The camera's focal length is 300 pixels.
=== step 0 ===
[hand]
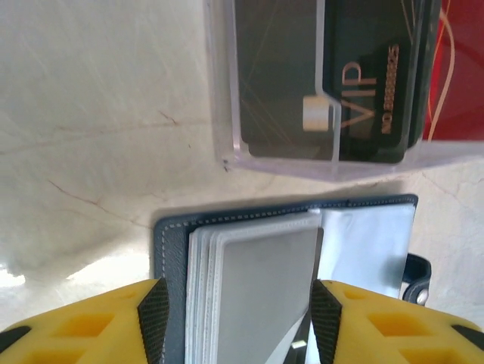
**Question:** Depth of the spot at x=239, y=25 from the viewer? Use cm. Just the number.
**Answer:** 10.3

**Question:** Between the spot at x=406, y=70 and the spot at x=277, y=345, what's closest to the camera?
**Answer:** spot at x=406, y=70

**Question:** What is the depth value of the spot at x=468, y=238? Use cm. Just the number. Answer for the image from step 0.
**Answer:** 25.9

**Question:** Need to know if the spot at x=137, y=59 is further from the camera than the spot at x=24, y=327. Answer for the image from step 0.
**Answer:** yes

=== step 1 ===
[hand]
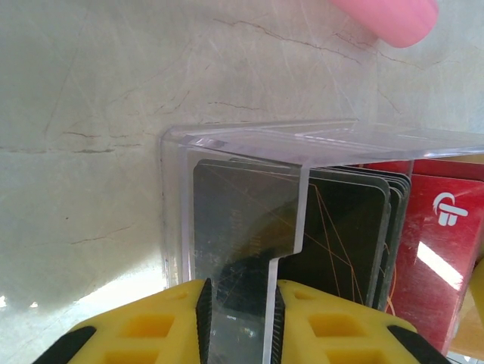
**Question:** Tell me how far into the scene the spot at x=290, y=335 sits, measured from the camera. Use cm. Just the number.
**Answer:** 6.2

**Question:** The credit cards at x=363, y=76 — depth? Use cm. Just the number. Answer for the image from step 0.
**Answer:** 9.0

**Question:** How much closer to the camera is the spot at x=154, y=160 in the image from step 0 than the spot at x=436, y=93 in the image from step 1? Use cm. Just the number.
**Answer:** 6.5

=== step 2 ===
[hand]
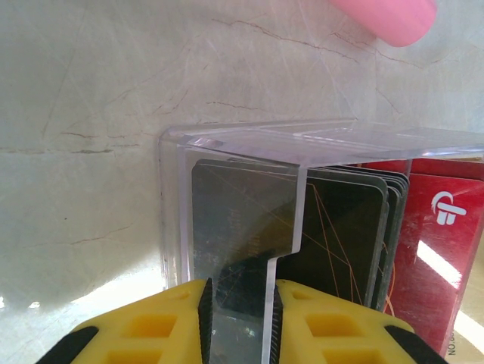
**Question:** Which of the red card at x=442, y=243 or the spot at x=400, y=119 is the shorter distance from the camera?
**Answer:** red card at x=442, y=243

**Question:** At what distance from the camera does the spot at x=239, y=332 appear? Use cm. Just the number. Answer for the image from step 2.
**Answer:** 9.3

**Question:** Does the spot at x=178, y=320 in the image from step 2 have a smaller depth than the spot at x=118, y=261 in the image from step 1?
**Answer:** yes

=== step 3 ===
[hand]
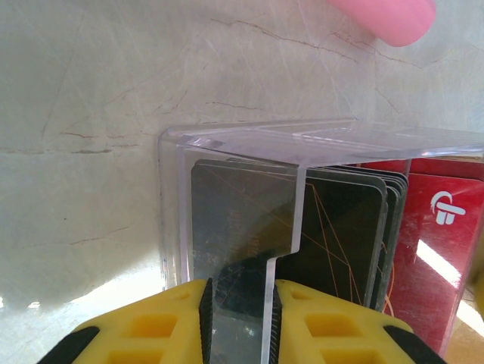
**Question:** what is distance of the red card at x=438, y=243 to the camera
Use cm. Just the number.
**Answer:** 9.2

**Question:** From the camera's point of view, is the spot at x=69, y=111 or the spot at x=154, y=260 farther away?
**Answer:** spot at x=154, y=260

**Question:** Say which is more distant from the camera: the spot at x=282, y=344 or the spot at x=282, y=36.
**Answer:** spot at x=282, y=36

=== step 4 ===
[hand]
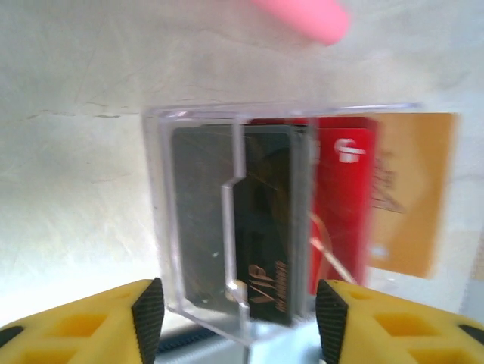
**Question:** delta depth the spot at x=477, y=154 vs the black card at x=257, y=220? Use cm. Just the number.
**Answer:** 27.4

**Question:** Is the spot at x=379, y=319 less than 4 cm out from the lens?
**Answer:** no

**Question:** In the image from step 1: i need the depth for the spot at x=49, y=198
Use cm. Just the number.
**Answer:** 8.1

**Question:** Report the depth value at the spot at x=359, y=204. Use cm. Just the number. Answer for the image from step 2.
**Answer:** 7.6

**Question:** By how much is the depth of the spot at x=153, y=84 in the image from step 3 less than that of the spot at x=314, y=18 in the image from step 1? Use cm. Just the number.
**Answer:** 2.4

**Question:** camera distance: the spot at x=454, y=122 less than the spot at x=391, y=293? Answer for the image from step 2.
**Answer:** no

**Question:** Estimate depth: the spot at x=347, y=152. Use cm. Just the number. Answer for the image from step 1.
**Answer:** 9.2

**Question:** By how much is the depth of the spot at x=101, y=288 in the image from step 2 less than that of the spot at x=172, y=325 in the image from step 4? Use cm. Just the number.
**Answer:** 6.7

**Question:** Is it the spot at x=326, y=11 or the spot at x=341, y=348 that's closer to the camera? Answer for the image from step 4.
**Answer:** spot at x=341, y=348

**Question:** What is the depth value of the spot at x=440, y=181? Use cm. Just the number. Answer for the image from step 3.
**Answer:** 8.7

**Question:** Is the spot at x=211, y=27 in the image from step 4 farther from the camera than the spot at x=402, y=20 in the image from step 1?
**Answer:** yes

